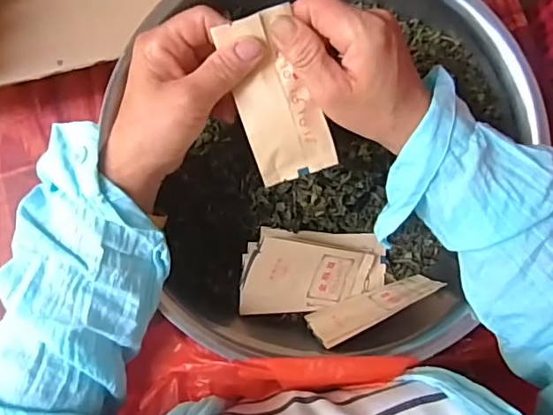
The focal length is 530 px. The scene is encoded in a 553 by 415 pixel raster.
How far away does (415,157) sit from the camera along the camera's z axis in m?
0.346

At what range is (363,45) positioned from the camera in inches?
12.42

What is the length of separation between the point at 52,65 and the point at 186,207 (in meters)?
0.208

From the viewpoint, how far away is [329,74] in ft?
1.063

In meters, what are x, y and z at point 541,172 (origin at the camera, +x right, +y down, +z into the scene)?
(0.171, -0.022, 0.343)

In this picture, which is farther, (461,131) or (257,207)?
(257,207)

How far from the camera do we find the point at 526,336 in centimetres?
36.2

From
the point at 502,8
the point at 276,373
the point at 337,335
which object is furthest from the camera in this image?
the point at 502,8

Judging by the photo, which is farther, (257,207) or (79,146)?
(257,207)

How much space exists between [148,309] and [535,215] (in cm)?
26.6

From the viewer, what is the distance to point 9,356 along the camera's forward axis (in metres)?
0.339

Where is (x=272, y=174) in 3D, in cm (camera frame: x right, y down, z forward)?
(-0.3, -2.2, 35.8)

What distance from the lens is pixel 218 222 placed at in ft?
1.439

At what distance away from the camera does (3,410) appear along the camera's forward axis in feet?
1.095

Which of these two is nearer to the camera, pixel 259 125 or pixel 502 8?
pixel 259 125

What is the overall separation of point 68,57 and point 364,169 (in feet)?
0.990

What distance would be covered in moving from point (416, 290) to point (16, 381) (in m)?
0.301

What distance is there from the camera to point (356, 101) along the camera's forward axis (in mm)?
332

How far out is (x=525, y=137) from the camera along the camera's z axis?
1.388ft

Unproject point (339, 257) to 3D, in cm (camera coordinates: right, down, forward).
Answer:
(5.3, 4.2, 44.6)

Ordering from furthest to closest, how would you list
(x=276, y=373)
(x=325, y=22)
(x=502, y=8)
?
(x=502, y=8)
(x=276, y=373)
(x=325, y=22)

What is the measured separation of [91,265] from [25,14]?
0.312m

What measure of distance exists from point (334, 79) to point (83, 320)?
0.218 meters
